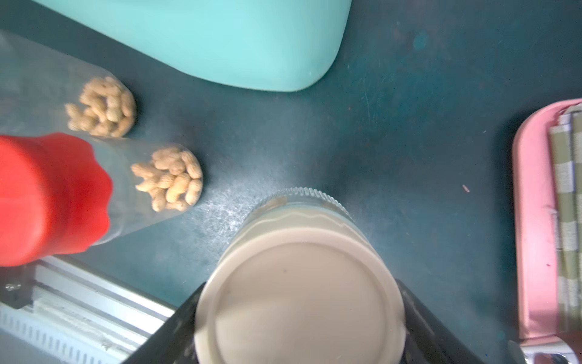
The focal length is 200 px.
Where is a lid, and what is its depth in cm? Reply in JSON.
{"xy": [302, 300], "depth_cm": 7.2}
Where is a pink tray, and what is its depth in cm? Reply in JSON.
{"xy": [532, 160], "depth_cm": 17.9}
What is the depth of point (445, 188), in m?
0.197
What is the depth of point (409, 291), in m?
0.079
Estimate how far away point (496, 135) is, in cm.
18.7
